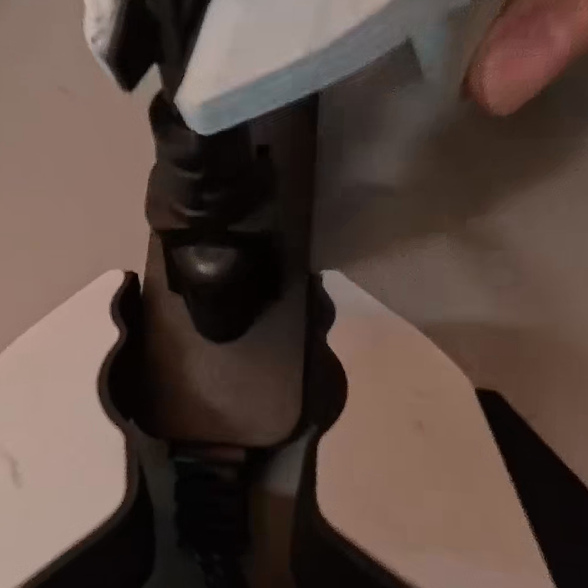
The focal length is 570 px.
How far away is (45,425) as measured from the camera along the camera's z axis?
80 mm

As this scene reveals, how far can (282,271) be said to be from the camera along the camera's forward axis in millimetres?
117

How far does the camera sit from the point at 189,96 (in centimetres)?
6.7

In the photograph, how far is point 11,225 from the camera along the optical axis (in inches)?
6.11

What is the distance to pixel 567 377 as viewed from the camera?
0.159 meters
